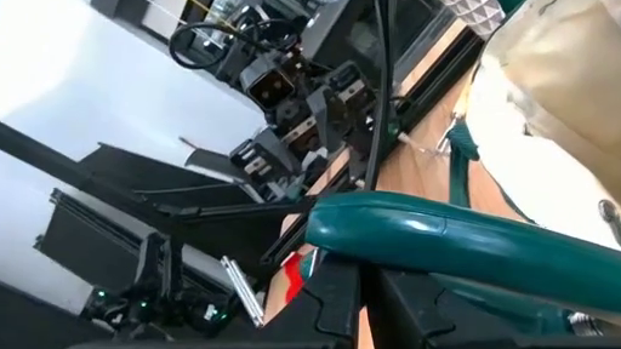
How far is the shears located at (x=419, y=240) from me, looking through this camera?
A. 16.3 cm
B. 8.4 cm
B
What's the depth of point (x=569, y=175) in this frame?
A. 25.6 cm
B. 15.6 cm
B
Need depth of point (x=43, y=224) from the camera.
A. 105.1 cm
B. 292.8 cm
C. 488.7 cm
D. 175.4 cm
B
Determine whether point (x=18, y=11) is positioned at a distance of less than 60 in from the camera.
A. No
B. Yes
A
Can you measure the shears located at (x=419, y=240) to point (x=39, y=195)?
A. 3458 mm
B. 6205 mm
A
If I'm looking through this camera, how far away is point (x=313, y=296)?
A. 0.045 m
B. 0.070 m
B
